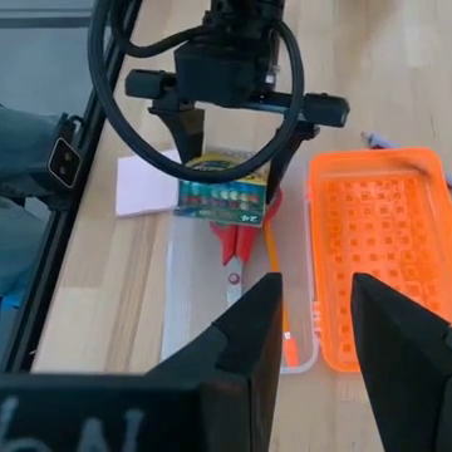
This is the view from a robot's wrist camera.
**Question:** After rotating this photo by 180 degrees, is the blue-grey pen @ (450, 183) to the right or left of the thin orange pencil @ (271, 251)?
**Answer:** Left

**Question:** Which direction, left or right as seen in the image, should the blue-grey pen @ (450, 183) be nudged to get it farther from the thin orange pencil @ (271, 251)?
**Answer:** Right

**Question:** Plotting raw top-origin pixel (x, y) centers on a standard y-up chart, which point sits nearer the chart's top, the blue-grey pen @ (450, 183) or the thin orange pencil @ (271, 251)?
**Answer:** The thin orange pencil

